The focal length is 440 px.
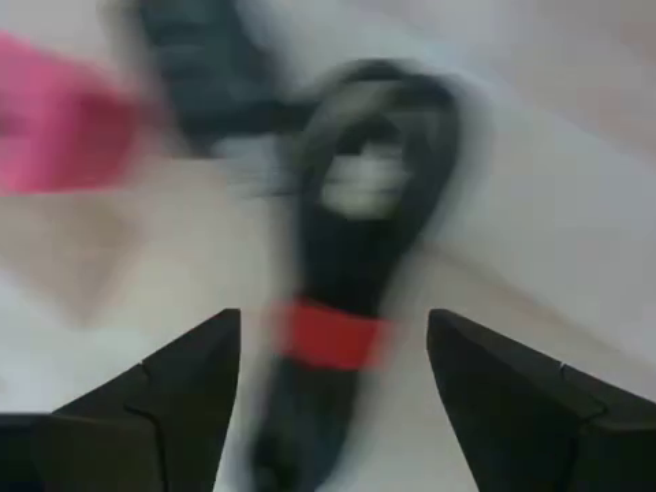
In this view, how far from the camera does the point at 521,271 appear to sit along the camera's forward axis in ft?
0.407

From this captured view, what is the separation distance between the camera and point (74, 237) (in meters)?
0.147

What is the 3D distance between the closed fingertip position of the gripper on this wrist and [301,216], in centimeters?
2.8

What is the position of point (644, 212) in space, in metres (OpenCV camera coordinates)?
(0.079, -0.008, 0.117)

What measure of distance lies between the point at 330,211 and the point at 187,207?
0.174 feet

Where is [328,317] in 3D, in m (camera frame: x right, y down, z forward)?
(0.000, 0.018, 0.113)

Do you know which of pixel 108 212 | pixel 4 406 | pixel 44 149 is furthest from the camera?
pixel 4 406

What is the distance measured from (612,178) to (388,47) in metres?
0.067

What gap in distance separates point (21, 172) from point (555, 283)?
0.141 m

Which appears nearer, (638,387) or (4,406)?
(638,387)

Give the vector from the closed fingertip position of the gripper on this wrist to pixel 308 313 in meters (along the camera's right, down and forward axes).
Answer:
(-0.007, -0.002, 0.003)

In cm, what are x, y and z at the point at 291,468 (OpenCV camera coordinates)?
(-1.1, 6.3, 12.5)

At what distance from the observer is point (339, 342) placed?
0.114m

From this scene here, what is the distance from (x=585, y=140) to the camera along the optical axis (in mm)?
117

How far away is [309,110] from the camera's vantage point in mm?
112

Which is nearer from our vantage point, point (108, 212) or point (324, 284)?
point (324, 284)

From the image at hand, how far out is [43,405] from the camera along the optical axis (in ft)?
0.527

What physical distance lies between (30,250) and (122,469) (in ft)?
0.449

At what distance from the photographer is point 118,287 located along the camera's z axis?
147mm

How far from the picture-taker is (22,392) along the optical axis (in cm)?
16.2

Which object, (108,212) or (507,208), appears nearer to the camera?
(507,208)

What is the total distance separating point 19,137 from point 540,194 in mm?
132

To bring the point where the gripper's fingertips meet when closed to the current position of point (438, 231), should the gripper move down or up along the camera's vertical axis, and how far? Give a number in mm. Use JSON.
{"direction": "up", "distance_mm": 24}

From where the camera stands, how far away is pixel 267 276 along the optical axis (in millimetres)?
137

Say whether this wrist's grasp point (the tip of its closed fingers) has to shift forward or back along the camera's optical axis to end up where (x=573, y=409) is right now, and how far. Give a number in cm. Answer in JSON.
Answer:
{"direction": "back", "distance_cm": 4.7}

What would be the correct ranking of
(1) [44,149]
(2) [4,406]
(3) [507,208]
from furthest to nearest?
(2) [4,406]
(3) [507,208]
(1) [44,149]

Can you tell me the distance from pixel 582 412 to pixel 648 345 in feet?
0.254
